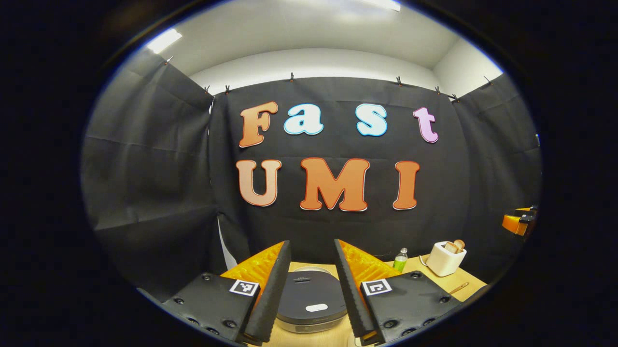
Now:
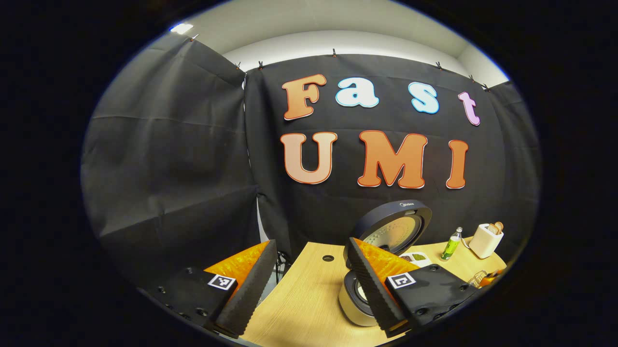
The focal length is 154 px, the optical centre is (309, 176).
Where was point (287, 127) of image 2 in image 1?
[242, 154]
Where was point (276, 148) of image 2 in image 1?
[234, 172]
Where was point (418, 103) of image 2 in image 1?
[364, 126]
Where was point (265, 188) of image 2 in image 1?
[224, 208]
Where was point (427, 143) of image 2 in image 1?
[369, 167]
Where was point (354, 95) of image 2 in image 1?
[301, 123]
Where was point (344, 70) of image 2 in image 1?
[297, 96]
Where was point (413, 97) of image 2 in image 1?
[359, 120]
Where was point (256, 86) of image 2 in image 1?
[220, 111]
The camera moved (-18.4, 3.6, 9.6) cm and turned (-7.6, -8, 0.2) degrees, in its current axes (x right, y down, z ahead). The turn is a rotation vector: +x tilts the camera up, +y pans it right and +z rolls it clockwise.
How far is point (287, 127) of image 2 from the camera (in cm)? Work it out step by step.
Match in image 1: (242, 154)
Lens distortion: too large to triangulate
Estimated depth ≈ 87.5 cm
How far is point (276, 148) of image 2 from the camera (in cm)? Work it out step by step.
Match in image 1: (234, 172)
Lens distortion: too large to triangulate
Estimated depth ≈ 94.9 cm
